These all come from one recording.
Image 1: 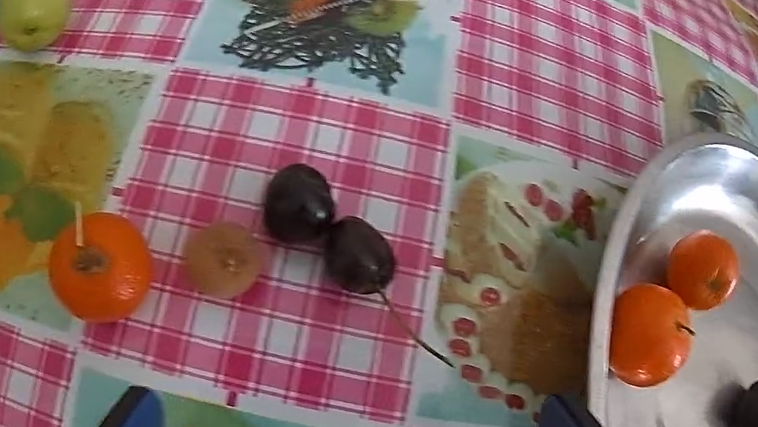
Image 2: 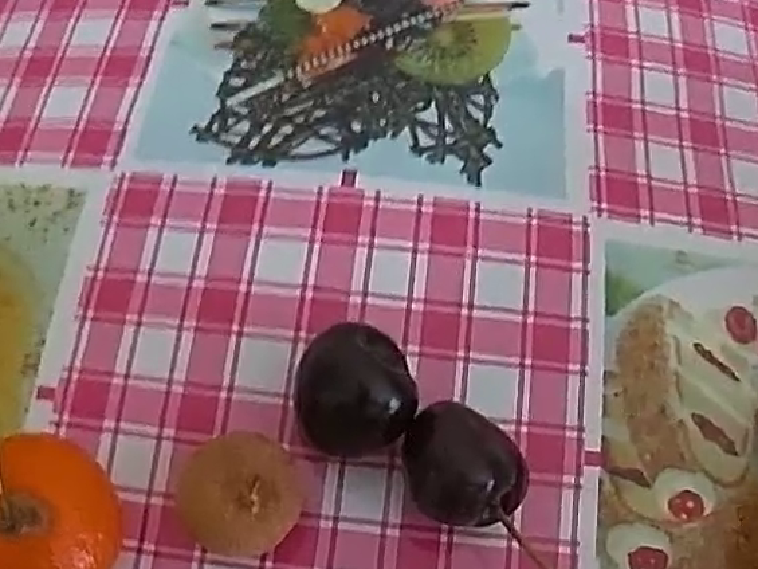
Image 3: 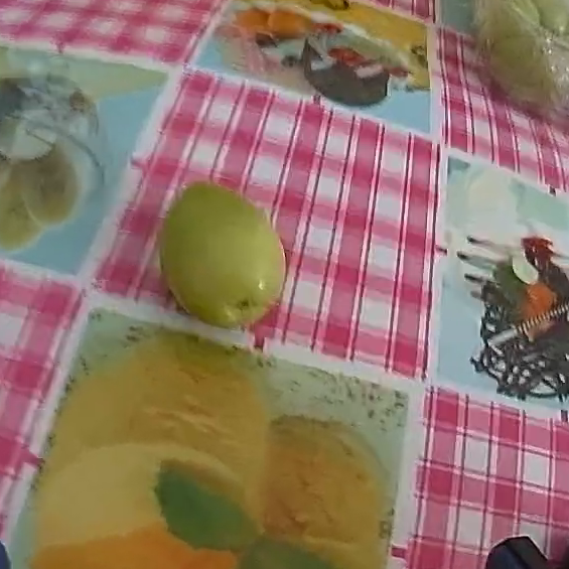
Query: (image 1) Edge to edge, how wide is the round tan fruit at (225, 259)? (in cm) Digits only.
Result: 2.7
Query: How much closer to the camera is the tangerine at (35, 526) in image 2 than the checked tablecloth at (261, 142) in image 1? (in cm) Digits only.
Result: 3.8
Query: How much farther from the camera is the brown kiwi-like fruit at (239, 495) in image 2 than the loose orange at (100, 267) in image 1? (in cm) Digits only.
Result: 2.3
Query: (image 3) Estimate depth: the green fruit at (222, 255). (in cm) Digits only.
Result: 18.7
